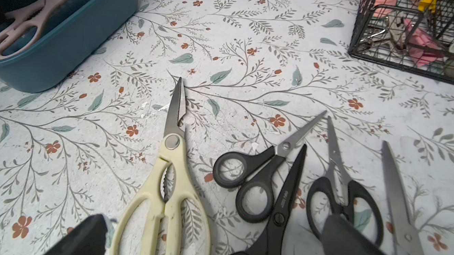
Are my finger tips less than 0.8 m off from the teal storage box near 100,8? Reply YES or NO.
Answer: YES
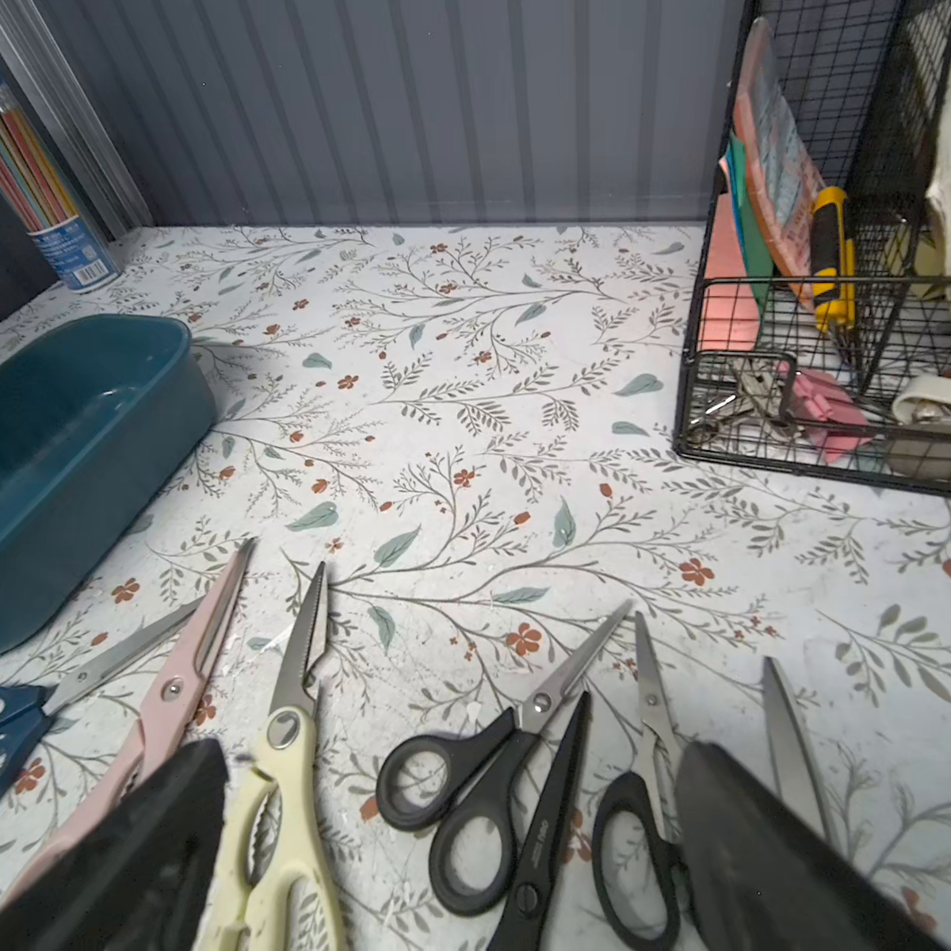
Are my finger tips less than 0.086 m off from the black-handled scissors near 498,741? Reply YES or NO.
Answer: NO
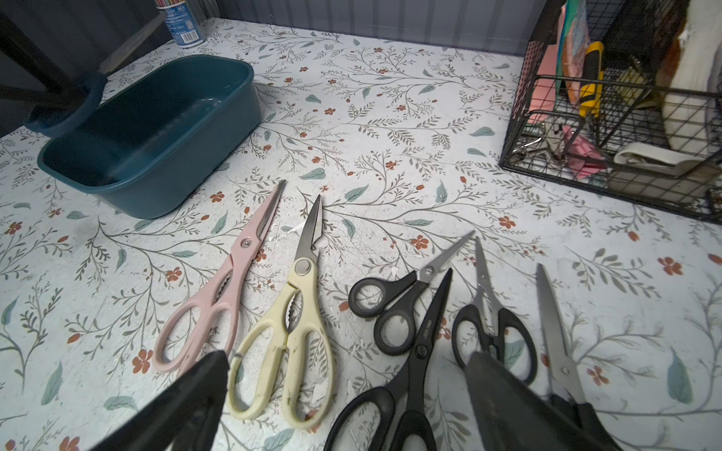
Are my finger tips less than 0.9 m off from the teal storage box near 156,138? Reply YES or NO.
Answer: YES
